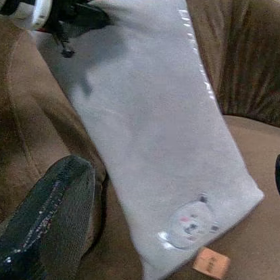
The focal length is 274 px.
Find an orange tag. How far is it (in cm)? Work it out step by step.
Location: (212, 263)
Edges: (196, 256), (227, 270)
Size in pixels = √((227 − 196)² + (270 − 256)²) = 34 px
Actual size ≈ 5.4 cm
Depth = focal length × actual size ÷ size in pixels = 274 × 5.4 ÷ 34 = 43.5 cm
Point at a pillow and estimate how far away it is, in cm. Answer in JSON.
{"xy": [158, 139], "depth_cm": 44.9}
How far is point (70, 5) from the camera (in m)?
0.32
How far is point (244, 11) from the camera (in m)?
0.66
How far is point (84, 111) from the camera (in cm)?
41.4
